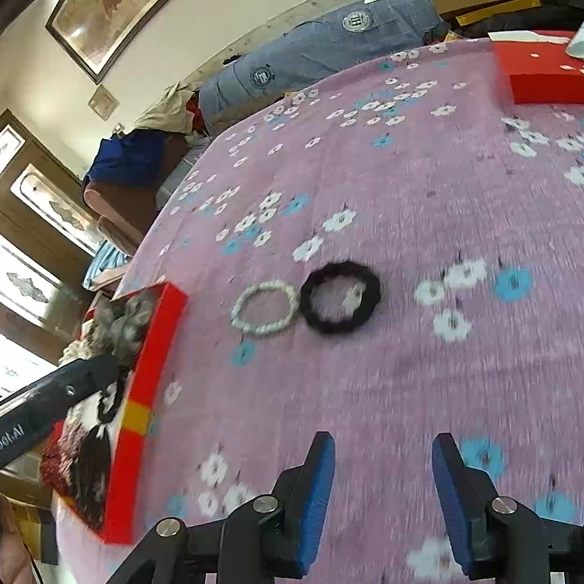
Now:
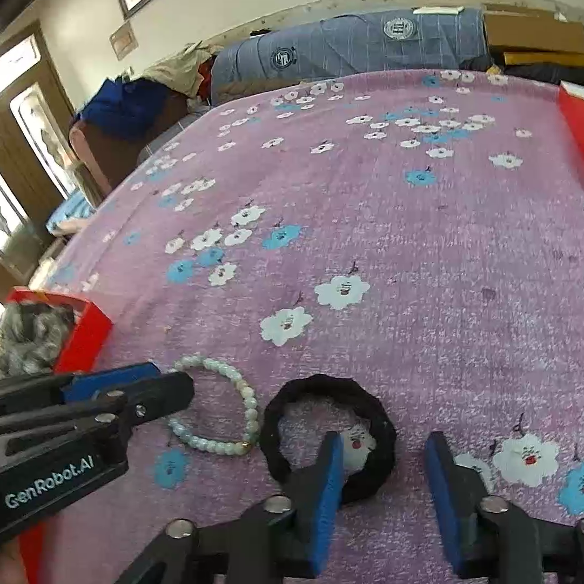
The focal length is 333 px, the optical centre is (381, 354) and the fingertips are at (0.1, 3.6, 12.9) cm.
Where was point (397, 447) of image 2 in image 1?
[381, 289]
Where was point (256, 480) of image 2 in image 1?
[300, 336]
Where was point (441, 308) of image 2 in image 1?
[400, 210]
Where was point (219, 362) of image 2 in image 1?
[269, 282]
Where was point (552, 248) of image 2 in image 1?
[476, 155]
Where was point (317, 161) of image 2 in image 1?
[310, 152]
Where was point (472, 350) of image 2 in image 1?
[422, 225]
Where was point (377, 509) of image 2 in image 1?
[376, 323]
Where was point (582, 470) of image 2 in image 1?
[509, 272]
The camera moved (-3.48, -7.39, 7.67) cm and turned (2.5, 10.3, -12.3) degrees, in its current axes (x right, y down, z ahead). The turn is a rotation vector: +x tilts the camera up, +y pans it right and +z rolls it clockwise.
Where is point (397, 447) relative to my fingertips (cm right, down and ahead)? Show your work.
In image 1: (381, 289)
Lens distortion: small
Corrected for the turn = (381, 289) rotated by (-2.5, -10.3, 12.3) degrees = (334, 298)
Shift in y = 298 - 447 = -149 px
Pixels from centre = 298 - 354 = -56 px
Depth = (focal length * move down - pixels from centre * move ahead) / shift = (333 * (-7.39) - (-56) * 7.67) / (-149) = (-2460.87 - (-429.52)) / (-149) = -2031.35 / (-149) = 13.6 cm
Right of the camera = (x - centre x) * depth / focal length = (397 - 381) * 13.6 / 333 = 0.7 cm
Down from the camera = (y - centre y) * depth / focal length = (447 - 354) * 13.6 / 333 = 3.8 cm
Offset = (right, down, depth) - fingertips = (0.7, 3.8, 13.6) - (0.1, 3.6, 12.9) = (0.6, 0.2, 0.7) cm
Between the fingers? maybe
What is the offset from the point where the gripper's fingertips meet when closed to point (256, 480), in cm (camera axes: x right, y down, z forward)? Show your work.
In image 1: (300, 336)
Lens distortion: too large to triangulate
Depth by eye ≈ 12.8 cm
Right of the camera ≈ -5.4 cm
Down from the camera ≈ 5.4 cm
Offset = (right, down, depth) - fingertips = (-5.4, 5.4, 12.8) - (0.1, 3.6, 12.9) = (-5.5, 1.8, -0.1) cm
Between the fingers? no
